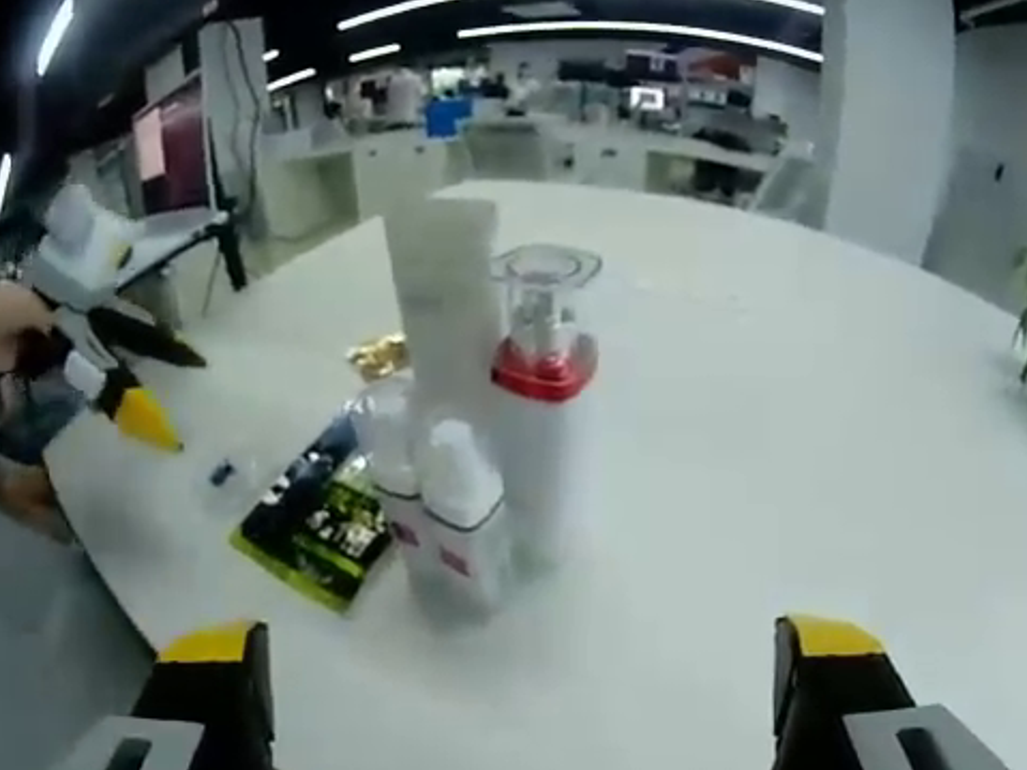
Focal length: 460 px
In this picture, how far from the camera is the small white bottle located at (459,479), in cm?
16.7
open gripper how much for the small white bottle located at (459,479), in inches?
1.3
